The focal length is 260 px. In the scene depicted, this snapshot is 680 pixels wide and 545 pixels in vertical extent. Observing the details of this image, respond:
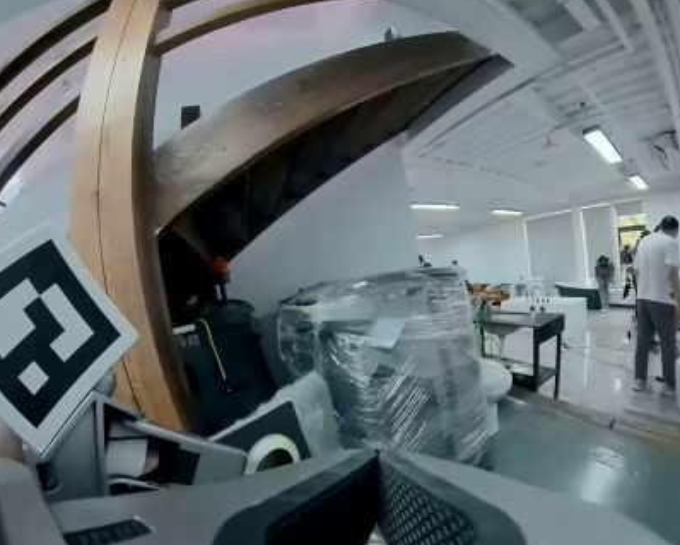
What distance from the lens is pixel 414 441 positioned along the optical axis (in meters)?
0.711

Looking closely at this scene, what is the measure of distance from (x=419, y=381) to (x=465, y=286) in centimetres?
44.2

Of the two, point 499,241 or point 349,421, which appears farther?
point 499,241

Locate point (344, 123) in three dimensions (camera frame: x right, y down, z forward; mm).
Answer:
(6, -652, 1098)

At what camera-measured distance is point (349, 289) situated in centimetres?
77.6

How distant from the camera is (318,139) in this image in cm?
116.6

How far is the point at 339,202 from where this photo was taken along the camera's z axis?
2126 millimetres

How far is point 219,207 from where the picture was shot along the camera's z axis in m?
1.074

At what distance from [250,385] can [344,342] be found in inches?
22.59

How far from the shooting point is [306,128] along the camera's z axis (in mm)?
772

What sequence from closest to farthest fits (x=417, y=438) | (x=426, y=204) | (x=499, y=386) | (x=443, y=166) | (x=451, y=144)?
(x=417, y=438)
(x=499, y=386)
(x=451, y=144)
(x=443, y=166)
(x=426, y=204)

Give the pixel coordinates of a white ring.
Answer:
(281, 446)

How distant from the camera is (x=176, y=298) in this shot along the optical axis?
1348 mm

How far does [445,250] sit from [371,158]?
9.527 feet

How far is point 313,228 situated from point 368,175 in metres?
0.724

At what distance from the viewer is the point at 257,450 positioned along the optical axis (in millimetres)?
173

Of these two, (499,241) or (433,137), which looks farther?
(499,241)

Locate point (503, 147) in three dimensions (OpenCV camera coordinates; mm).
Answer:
(1968, -1661, 2812)
